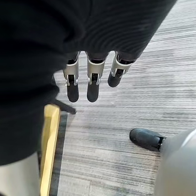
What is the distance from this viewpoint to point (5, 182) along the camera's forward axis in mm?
50

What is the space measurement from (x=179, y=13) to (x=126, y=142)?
22.00 inches

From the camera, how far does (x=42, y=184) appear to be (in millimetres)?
480

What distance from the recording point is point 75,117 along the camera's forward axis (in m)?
0.617

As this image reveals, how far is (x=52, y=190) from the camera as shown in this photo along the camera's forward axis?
0.559 m

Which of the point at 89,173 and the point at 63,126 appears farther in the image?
the point at 63,126

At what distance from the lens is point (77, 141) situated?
1.923 ft

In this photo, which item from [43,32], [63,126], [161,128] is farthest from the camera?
[63,126]

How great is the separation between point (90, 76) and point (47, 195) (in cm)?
52.7

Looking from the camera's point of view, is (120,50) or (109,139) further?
(109,139)

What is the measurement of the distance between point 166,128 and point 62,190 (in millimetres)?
468

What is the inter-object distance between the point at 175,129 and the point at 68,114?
423 mm

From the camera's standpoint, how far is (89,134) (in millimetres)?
579

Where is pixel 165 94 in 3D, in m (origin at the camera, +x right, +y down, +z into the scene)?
(0.243, -0.013, 0.540)

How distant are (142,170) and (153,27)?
527 mm

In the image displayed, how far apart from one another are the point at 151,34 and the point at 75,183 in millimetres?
609

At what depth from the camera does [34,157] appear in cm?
6.0

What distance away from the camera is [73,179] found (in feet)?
1.801

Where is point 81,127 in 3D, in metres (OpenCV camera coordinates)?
(-0.071, 0.129, 0.596)

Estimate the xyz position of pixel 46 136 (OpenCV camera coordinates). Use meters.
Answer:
(-0.199, 0.147, 0.516)

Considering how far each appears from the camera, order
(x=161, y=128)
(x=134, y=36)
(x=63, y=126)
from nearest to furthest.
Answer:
(x=134, y=36)
(x=161, y=128)
(x=63, y=126)

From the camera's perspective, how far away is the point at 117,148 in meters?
0.535

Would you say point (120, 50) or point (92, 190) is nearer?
point (120, 50)
